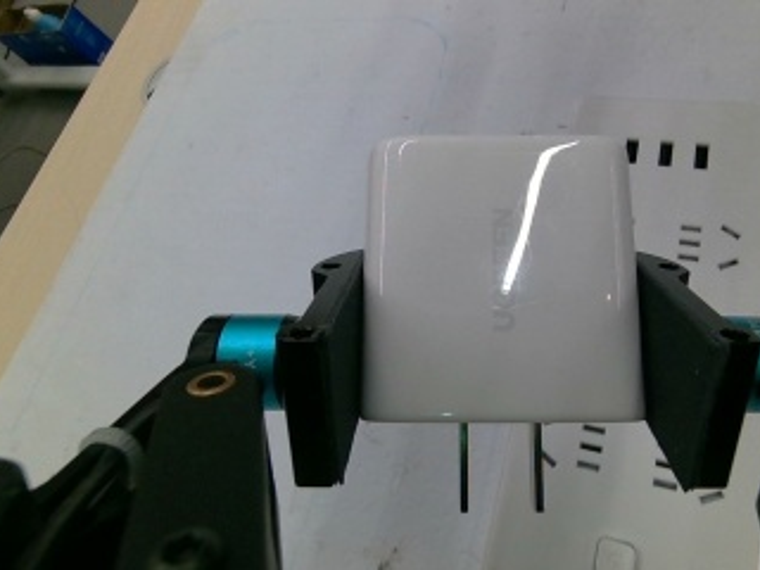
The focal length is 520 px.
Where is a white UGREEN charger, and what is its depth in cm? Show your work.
Location: (502, 286)
Opposite edges: (502, 138), (502, 421)
Apparent size = 421 - 138 = 283 px
Physical size ≈ 5.3 cm
Distance = focal length × physical size / apparent size = 520 × 5.3 / 283 = 9.7 cm
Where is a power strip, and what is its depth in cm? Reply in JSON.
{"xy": [621, 521], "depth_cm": 17.0}
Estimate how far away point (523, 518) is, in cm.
17.6
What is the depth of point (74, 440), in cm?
26.0
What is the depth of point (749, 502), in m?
0.164
